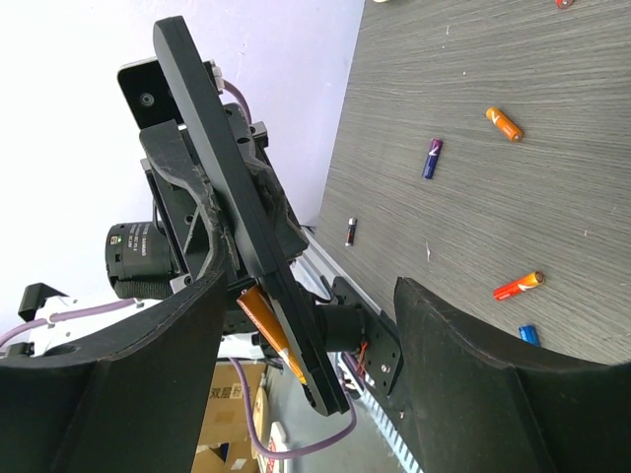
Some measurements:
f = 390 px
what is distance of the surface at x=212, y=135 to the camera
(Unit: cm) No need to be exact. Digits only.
13

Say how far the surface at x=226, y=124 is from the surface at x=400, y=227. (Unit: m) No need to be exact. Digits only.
0.36

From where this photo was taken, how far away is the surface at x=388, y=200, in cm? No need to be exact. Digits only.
50

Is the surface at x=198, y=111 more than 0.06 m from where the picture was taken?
Yes

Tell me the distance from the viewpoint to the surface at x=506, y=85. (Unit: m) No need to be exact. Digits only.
0.34

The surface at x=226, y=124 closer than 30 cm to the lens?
Yes

